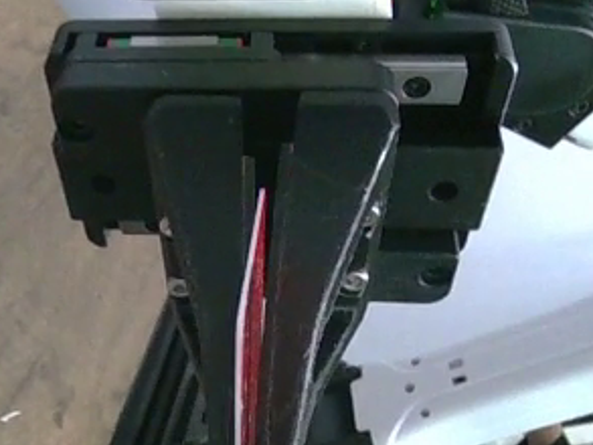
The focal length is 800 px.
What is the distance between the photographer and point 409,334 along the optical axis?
0.822 m

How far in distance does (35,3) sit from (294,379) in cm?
55.8

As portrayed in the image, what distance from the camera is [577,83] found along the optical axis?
0.811 feet

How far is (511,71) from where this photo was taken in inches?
6.93

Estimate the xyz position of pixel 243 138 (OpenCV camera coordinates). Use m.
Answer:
(-0.011, -0.017, 0.169)

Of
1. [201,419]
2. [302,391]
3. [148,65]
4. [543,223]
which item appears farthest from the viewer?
[543,223]

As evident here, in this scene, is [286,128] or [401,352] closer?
[286,128]

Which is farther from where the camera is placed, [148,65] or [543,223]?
[543,223]

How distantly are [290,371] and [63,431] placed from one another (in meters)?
0.358

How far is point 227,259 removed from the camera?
14.4 centimetres

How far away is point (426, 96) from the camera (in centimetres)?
17.9

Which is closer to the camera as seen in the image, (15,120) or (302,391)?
(302,391)

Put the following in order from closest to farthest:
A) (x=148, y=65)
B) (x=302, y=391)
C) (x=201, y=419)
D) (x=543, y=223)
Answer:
1. (x=302, y=391)
2. (x=148, y=65)
3. (x=201, y=419)
4. (x=543, y=223)

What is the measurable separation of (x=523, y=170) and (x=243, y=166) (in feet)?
1.907

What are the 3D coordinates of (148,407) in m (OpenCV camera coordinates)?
(-0.104, 0.130, 0.543)

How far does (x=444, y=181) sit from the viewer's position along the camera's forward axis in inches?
7.54

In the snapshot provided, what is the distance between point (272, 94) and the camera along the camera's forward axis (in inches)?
6.39

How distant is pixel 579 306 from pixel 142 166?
33.0 cm

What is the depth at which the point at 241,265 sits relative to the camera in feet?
0.472

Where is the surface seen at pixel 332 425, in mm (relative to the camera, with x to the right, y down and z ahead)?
(22, 124, 482)

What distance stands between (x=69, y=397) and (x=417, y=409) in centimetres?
20.9

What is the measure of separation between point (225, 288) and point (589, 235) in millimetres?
635

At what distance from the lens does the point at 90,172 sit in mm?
181
